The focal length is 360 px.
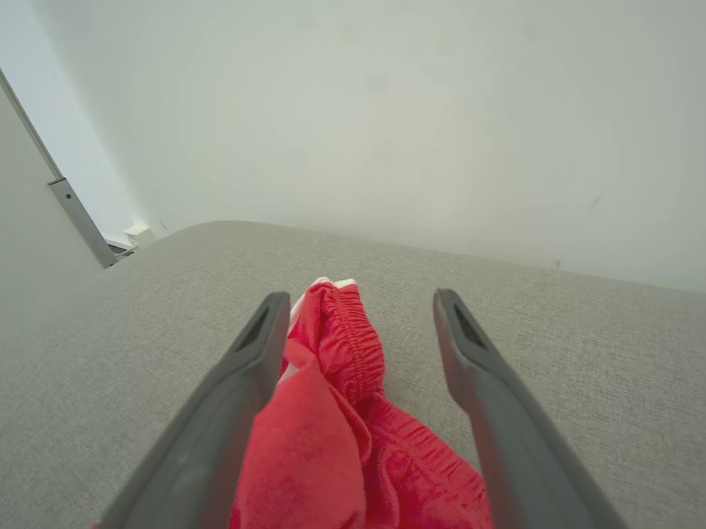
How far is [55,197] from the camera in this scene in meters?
0.948

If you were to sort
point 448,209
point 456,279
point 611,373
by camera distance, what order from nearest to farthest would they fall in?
point 611,373 → point 456,279 → point 448,209

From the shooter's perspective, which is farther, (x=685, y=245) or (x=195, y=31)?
(x=195, y=31)

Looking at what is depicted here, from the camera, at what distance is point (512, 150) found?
17.05 inches

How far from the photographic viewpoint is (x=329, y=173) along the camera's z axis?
2.003 ft

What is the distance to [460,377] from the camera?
0.270ft

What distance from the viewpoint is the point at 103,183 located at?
105.1cm

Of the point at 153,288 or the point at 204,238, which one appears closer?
the point at 153,288

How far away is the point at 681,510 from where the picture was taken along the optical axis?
123mm

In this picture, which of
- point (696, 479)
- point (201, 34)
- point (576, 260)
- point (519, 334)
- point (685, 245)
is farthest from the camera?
point (201, 34)

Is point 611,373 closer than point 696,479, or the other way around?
point 696,479

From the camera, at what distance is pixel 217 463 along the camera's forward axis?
0.062 m

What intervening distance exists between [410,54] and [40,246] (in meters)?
0.983

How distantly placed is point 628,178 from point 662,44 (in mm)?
127

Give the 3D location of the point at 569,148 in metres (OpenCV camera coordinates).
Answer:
(0.244, -0.132, 0.396)

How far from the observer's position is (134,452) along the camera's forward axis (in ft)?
0.725

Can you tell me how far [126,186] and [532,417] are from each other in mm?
1209

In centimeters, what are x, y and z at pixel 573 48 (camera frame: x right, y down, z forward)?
(22.0, -21.7, 35.3)

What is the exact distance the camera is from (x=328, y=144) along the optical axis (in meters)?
0.584

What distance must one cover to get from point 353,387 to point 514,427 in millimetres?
114

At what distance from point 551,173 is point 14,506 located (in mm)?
562

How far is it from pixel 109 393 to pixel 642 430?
1.149 feet

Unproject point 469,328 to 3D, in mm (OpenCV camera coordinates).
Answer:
(31, 17, 91)
